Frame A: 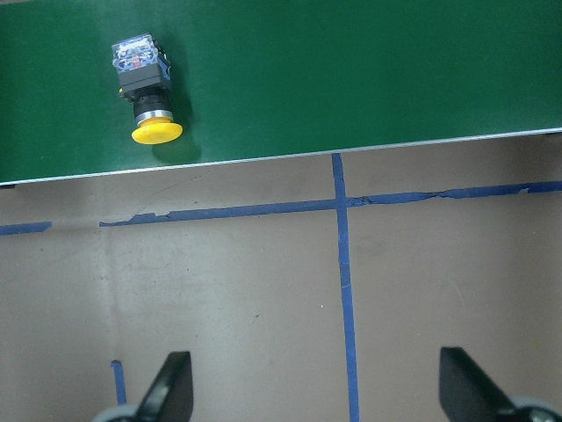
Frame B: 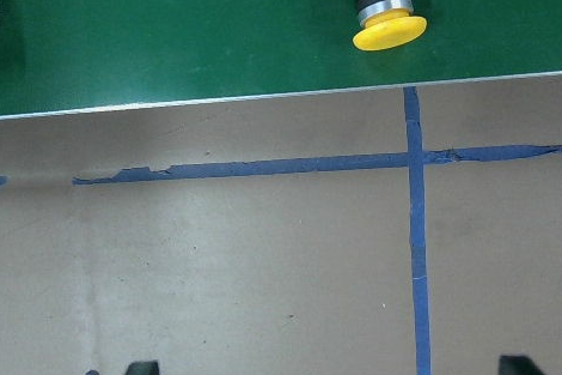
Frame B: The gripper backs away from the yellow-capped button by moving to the left.
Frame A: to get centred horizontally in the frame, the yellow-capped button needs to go right.
